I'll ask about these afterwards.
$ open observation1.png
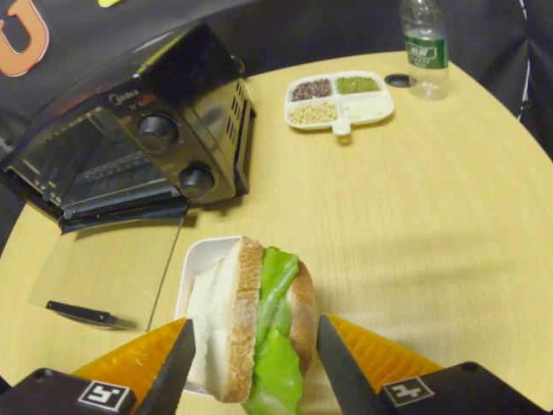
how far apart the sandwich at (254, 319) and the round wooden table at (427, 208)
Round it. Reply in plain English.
They're about 20 cm apart.
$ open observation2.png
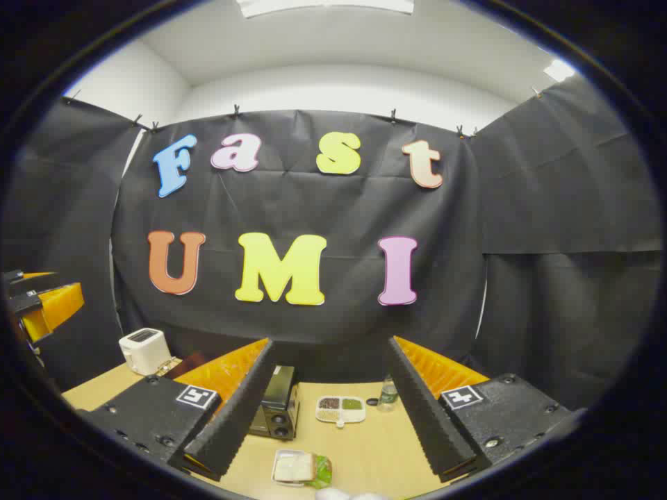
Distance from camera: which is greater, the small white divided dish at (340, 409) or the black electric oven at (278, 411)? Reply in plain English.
My answer is the small white divided dish.
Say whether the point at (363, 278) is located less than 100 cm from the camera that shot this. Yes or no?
yes
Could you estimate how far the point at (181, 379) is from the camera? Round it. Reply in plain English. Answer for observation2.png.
I'd say 7 cm.
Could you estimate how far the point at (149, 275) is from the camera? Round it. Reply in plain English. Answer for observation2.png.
71 cm, roughly.
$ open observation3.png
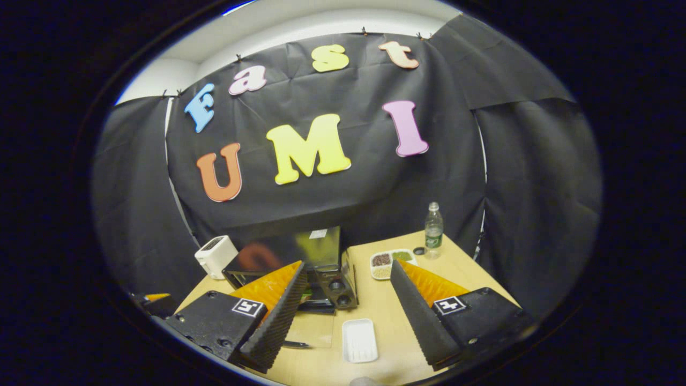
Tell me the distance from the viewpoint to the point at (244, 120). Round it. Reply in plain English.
That's 64 cm.
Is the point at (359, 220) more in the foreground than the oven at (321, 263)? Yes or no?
no
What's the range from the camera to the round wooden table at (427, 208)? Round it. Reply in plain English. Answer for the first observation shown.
It's about 24 cm away.
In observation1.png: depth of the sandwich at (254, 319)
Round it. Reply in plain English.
It's about 12 cm away.
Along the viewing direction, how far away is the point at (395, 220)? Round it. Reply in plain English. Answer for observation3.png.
74 cm from the camera.
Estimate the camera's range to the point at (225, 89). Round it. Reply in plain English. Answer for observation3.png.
The point at (225, 89) sits about 58 cm away.
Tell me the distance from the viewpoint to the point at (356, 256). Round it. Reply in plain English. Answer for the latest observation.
Depth: 61 cm.
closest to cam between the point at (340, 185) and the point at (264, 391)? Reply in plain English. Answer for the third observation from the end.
Closer: the point at (264, 391)
